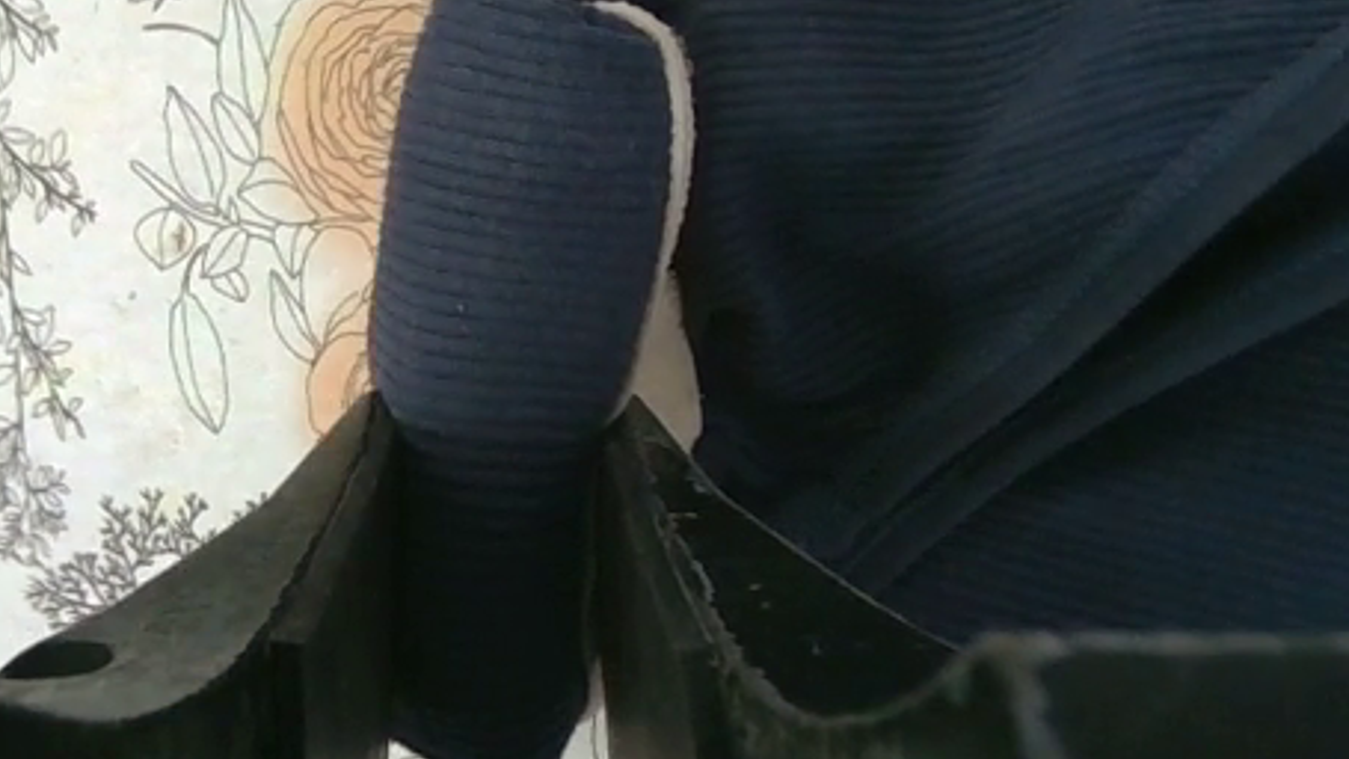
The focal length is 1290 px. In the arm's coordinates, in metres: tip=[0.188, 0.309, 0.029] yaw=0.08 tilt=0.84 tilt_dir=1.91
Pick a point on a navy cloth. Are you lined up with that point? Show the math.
Navy cloth: at (1222, 312)
Spot straight below the gripper: (500, 423)
Error right in the image ≈ 0.077 m
Error up in the image ≈ 0.014 m
Image right, in the arm's axes = (cos(yaw), sin(yaw)) = (cos(0.08), sin(0.08)) = (0.997, 0.080)
Image up, in the arm's axes = (-sin(yaw), cos(yaw)) = (-0.080, 0.997)
Move = error right × image right + error up × image up = 0.077 × (0.997, 0.080) + 0.014 × (-0.080, 0.997) = (0.076, 0.020) m
New position = tip + move = (0.188, 0.309) + (0.076, 0.020) = (0.264, 0.329) m
Distance to move = √(0.076² + 0.020²) = 0.079 m
Lined up (within 0.02 m)? 0.079 ≥ 0.02, so no
